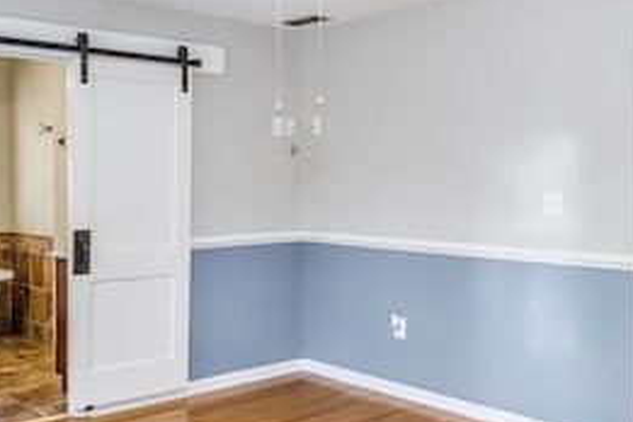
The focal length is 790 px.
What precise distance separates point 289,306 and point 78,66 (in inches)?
82.9

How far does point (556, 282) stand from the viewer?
4.00 metres

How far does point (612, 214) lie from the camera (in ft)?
12.4

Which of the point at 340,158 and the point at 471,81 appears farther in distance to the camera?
the point at 340,158

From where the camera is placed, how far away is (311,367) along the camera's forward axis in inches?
214

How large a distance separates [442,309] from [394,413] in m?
0.66

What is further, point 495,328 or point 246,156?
point 246,156

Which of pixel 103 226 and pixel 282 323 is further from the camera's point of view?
pixel 282 323

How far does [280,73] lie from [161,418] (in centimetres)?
237

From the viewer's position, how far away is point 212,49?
16.3 feet

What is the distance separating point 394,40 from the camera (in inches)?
190

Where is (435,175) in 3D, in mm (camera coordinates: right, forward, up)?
(700, 4607, 204)

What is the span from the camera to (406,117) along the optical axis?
477 centimetres

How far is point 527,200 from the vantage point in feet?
13.5

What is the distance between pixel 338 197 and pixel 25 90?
10.3 ft

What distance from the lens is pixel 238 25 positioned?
5.12 m

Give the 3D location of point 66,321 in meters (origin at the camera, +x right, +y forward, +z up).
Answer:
(-1.50, 4.76, -0.67)

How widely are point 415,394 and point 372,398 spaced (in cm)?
27

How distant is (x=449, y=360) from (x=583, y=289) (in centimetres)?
97

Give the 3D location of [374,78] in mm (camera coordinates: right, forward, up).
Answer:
(371, 4966, 830)

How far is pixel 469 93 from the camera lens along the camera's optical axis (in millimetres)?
4389
